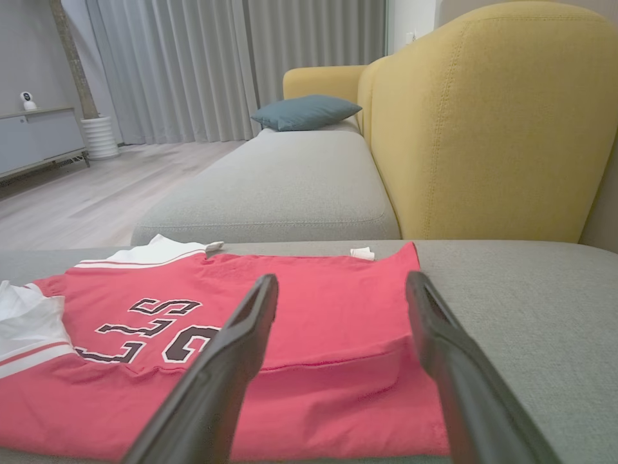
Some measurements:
camera depth of the surface at (43, 195) ... 223 cm.
lens-to-surface at (203, 406) distance ... 6 cm.
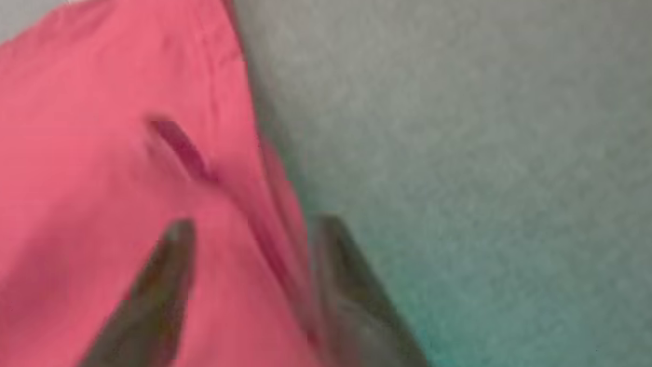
camera depth of the surface at (643, 333) ... 13 cm.
lens-to-surface at (357, 135) distance ... 17 cm.
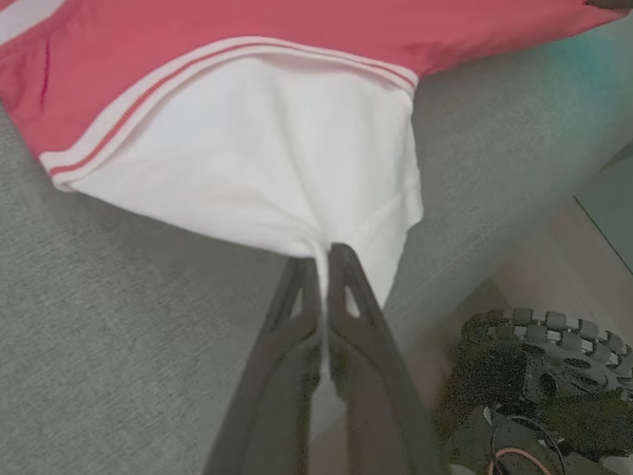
camera depth of the surface at (72, 85) ... 17 cm.
lens-to-surface at (219, 179) distance ... 13 cm.
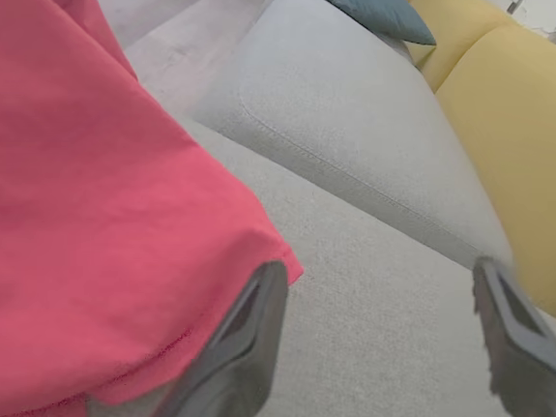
camera depth of the surface at (532, 380) ... 7 cm.
lens-to-surface at (215, 296) distance ... 22 cm.
